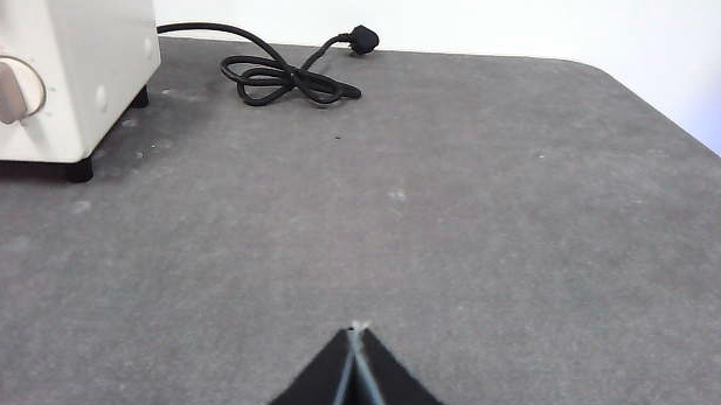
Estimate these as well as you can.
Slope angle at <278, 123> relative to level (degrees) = 0°
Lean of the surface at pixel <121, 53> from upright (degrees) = 0°
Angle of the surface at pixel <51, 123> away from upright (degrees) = 0°
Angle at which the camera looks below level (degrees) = 31°
